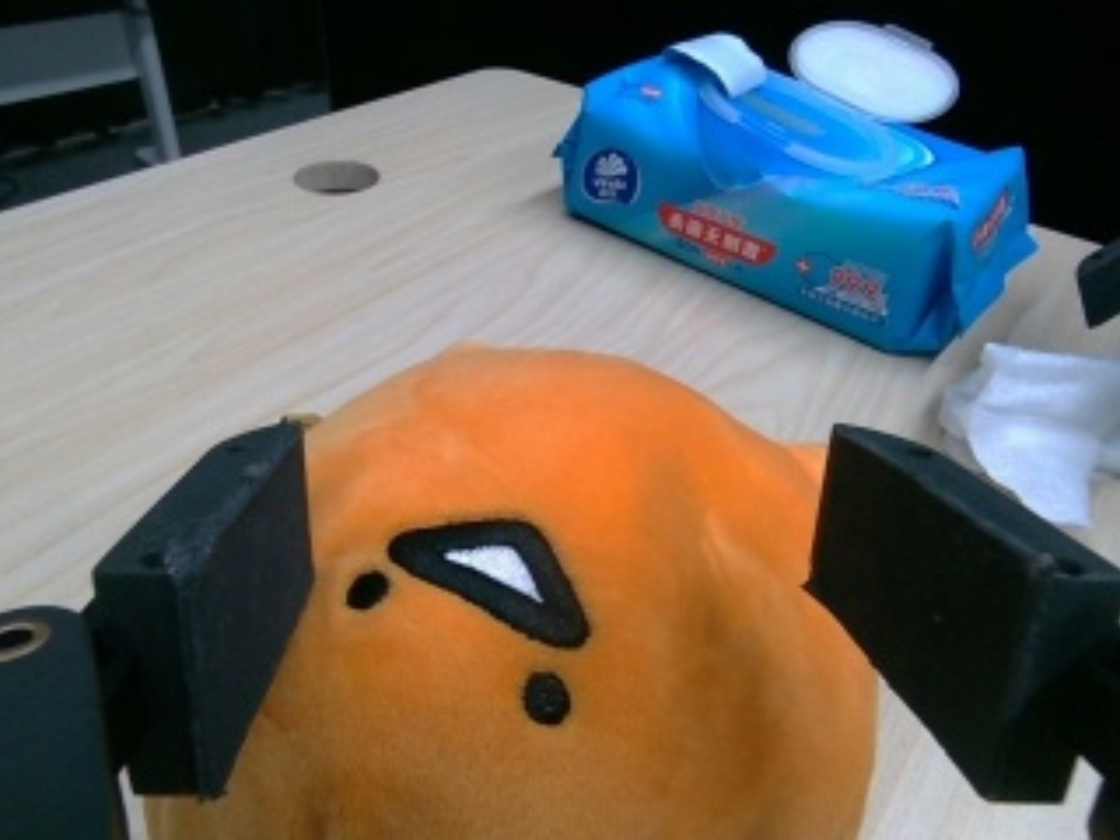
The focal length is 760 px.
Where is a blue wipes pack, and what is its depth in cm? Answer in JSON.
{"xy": [771, 176], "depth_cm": 32.9}
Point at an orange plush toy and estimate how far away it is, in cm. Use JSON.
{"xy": [572, 673], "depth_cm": 9.3}
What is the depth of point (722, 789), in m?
0.096
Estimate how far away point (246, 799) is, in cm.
8.6
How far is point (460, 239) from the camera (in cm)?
39.0
